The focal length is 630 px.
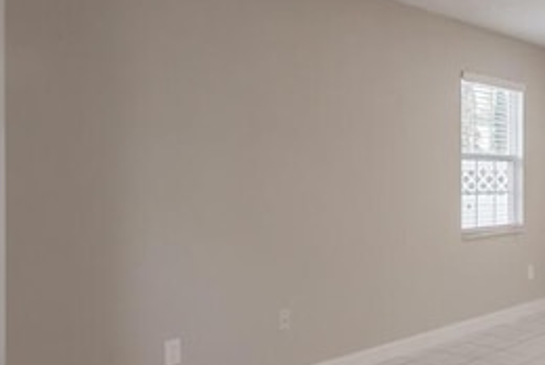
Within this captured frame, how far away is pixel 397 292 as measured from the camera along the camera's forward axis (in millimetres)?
4346

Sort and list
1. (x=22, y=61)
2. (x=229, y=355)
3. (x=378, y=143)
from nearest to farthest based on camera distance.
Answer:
(x=22, y=61), (x=229, y=355), (x=378, y=143)

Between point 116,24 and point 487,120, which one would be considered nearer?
point 116,24

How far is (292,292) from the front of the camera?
3.81 m

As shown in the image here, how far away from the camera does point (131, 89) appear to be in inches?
128

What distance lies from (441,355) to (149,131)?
2491 mm

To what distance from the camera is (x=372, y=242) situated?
4.20 metres

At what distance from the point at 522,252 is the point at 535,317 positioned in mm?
579

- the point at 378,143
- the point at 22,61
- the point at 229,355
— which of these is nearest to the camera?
the point at 22,61

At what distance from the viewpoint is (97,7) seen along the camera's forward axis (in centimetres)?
315

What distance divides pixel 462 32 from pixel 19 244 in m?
3.41

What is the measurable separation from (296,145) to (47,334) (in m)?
1.58

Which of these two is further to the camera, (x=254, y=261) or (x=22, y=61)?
(x=254, y=261)

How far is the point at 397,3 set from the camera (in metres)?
4.32

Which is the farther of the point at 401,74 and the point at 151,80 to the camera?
the point at 401,74

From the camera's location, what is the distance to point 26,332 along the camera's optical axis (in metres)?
3.02

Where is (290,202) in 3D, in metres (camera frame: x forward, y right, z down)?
(3.79, 0.13, 0.12)

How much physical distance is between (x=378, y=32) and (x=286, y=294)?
1844 millimetres

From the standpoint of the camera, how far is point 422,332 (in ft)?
14.7

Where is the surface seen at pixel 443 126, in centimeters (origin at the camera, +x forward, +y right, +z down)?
(466, 132, -43)

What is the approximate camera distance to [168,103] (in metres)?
3.36

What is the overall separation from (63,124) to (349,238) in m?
1.82

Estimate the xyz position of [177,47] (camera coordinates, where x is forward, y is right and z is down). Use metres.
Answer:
(3.37, -0.45, -0.69)
